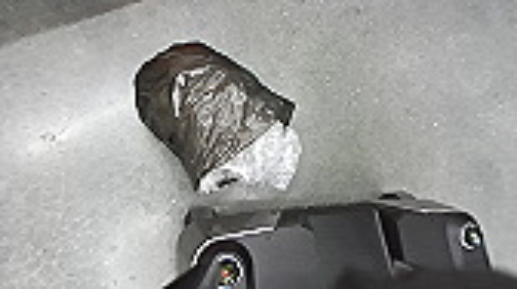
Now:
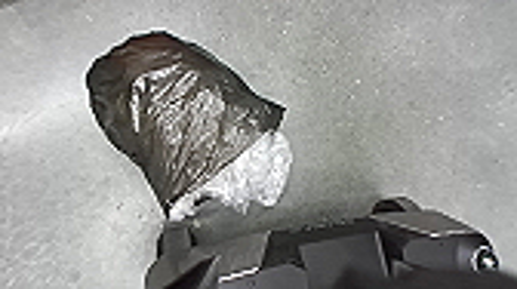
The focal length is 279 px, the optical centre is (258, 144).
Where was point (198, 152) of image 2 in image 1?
[225, 133]
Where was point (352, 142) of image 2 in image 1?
[354, 143]
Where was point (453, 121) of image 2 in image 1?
[447, 128]
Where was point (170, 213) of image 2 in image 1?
[200, 185]
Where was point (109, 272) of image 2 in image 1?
[140, 247]
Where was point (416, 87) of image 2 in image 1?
[412, 97]
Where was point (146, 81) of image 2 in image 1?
[185, 77]
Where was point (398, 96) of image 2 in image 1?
[395, 104]
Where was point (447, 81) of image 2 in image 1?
[440, 92]
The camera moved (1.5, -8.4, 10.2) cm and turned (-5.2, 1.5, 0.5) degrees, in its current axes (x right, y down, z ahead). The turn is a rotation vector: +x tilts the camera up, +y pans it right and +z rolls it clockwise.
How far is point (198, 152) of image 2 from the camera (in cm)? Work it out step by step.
In image 1: (225, 133)
Lens distortion: small
Without the rotation = (225, 133) rotated by (5.2, -1.5, -0.5) degrees = (217, 108)
Disparity in y = 108 − 152 = -44 px
Pixels from centre = 108 − 144 = -36 px
Depth = (focal length × move down − pixels from centre × move ahead) ÷ disparity = (279 × (-8.4) − (-36) × 10.2) ÷ (-44) = (-2343.6 − (-367.2)) ÷ (-44) = -1976.4 ÷ (-44) = 44.9 cm
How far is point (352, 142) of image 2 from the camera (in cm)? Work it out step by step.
In image 1: (354, 143)
Lens distortion: small
Without the rotation = (354, 143) rotated by (5.2, -1.5, -0.5) degrees = (346, 117)
Disparity in y = 117 − 142 = -25 px
Pixels from centre = 117 − 144 = -27 px
Depth = (focal length × move down − pixels from centre × move ahead) ÷ disparity = (279 × (-8.4) − (-27) × 10.2) ÷ (-25) = (-2343.6 − (-275.4)) ÷ (-25) = -2068.2 ÷ (-25) = 82.7 cm
